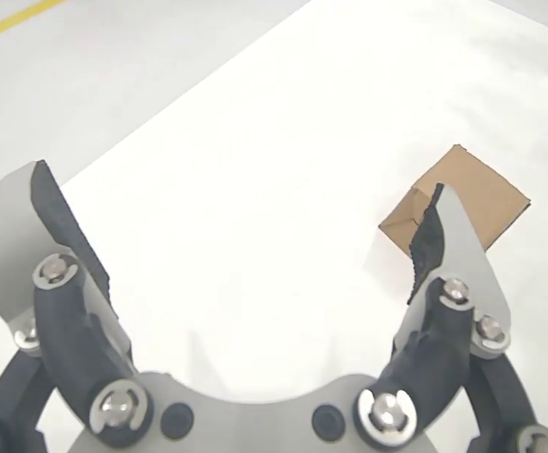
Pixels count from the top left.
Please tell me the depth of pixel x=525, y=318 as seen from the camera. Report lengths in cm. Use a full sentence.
From the viewpoint of this photo, pixel x=525, y=318 is 35.2 centimeters away.
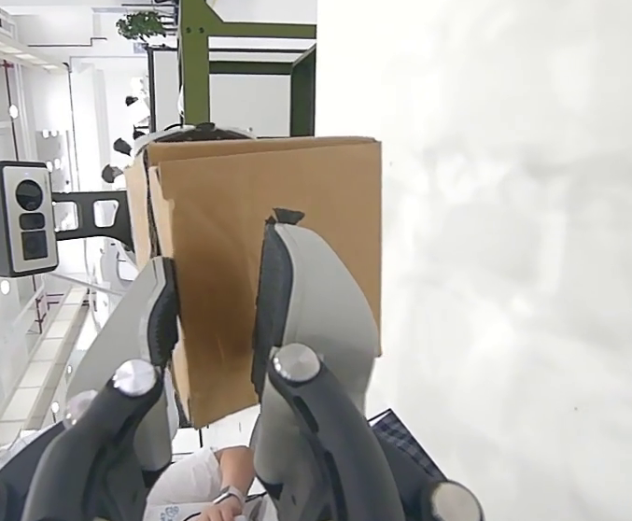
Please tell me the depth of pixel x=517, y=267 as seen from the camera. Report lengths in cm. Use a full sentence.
From the viewpoint of this photo, pixel x=517, y=267 is 30.7 centimeters away.
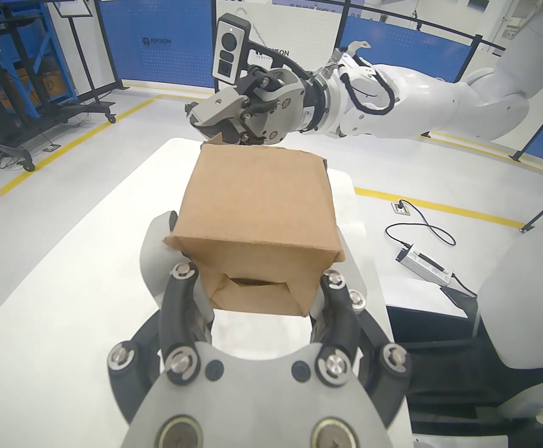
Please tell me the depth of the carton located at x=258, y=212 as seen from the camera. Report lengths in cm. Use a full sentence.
From the viewpoint of this photo, the carton located at x=258, y=212 is 9.1 centimeters away.
